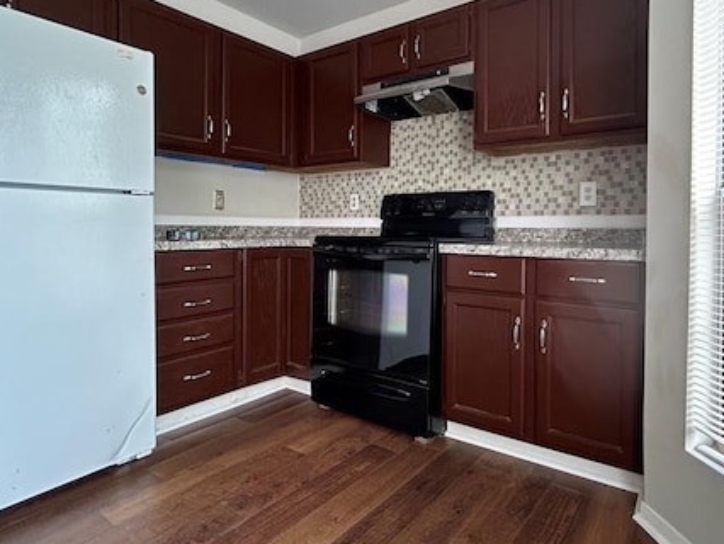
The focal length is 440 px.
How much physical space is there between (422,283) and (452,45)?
1.27m

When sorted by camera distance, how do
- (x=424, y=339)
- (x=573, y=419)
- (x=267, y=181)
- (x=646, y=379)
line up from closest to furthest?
(x=646, y=379) → (x=573, y=419) → (x=424, y=339) → (x=267, y=181)

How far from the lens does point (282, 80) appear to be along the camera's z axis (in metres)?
2.91

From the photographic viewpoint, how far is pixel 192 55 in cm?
248

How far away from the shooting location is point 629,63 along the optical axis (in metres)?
1.61

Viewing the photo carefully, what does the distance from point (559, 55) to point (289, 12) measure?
1.82 meters

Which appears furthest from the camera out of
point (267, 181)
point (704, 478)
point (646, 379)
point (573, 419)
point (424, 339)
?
point (267, 181)

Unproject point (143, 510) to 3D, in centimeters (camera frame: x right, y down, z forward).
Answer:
(-75, 83, 176)

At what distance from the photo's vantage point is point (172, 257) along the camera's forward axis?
2.33m

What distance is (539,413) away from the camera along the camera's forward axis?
1.85 metres

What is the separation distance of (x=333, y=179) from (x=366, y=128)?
60cm

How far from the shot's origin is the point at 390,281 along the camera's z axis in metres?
2.30

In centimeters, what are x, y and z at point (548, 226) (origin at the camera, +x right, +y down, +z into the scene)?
(98, -24, 216)

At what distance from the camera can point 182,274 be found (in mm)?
2373

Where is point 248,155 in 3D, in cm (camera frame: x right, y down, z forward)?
(-68, -74, 278)

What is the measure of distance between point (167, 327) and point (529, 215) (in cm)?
193

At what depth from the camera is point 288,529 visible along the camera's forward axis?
1587 mm

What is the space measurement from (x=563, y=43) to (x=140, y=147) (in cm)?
191

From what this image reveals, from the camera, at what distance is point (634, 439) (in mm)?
1589

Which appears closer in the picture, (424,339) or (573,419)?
(573,419)

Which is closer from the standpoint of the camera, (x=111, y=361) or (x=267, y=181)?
(x=111, y=361)

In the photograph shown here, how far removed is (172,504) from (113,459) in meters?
0.38
